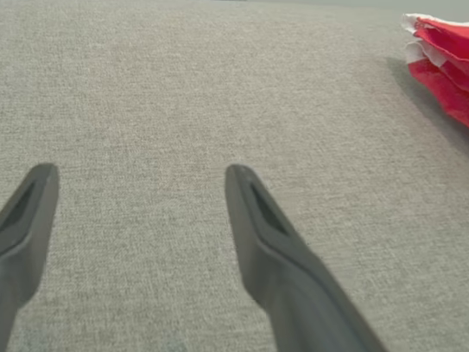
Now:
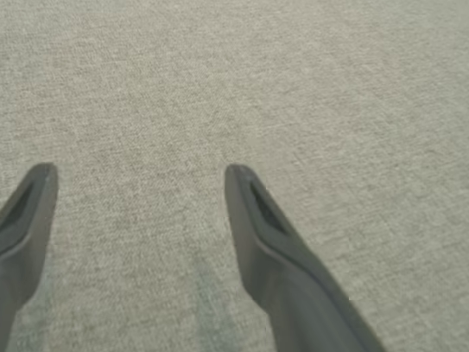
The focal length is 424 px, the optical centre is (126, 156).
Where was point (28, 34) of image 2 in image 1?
[132, 46]
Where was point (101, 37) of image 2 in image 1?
[184, 54]
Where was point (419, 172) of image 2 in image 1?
[409, 169]
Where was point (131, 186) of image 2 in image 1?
[201, 149]
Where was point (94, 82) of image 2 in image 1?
[179, 83]
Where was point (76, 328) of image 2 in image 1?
[163, 219]
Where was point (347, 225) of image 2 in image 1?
[348, 192]
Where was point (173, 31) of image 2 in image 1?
[238, 55]
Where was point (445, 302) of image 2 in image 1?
[409, 246]
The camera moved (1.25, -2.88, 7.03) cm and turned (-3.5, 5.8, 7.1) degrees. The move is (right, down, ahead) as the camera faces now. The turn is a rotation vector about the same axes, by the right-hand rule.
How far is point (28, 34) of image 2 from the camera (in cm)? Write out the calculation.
Match in image 1: (132, 46)
Lens distortion: small
Corrected for the turn = (132, 46) rotated by (3.5, -5.8, -7.1) degrees = (73, 20)
Shift in x = 73 - 28 = 45 px
Pixels from centre = 73 - 126 = -53 px
Depth = (focal length * move right - pixels from centre * move ahead) / shift = (424 * 1.25 - (-53) * 7.03) / 45 = (530 - (-372.59)) / 45 = 902.59 / 45 = 20.1 cm
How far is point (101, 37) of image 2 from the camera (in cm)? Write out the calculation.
Match in image 1: (184, 54)
Lens distortion: small
Corrected for the turn = (184, 54) rotated by (3.5, -5.8, -7.1) degrees = (127, 23)
Shift in x = 127 - 101 = 26 px
Pixels from centre = 127 - 126 = 1 px
Depth = (focal length * move right - pixels from centre * move ahead) / shift = (424 * 1.25 - 1 * 7.03) / 26 = (530 - 7.03) / 26 = 522.97 / 26 = 20.1 cm
